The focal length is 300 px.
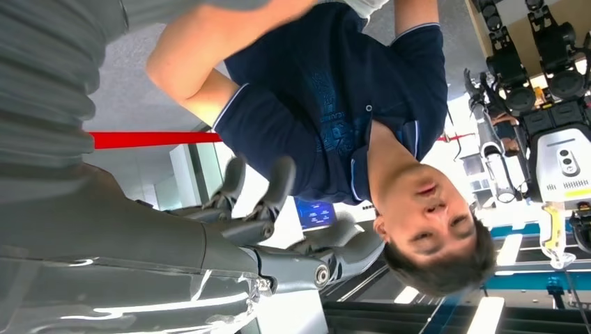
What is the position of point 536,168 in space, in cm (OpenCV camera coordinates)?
(117.6, -1.1, 144.1)

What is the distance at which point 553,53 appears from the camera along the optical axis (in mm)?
1572

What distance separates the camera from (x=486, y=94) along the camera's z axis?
1.849 meters

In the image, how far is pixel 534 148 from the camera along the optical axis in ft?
4.804

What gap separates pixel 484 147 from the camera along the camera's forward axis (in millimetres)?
1720

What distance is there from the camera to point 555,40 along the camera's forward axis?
1.580m

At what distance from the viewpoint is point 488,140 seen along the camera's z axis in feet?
5.597

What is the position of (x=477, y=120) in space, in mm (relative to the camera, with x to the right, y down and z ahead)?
(1095, -301, 1783)

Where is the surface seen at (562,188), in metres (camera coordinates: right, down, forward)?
(1.247, 0.084, 1.382)

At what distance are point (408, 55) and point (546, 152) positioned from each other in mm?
1211

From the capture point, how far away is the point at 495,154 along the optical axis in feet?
5.505

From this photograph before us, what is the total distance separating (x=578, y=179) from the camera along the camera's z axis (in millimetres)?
1355

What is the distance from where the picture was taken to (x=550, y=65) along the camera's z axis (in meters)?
1.571
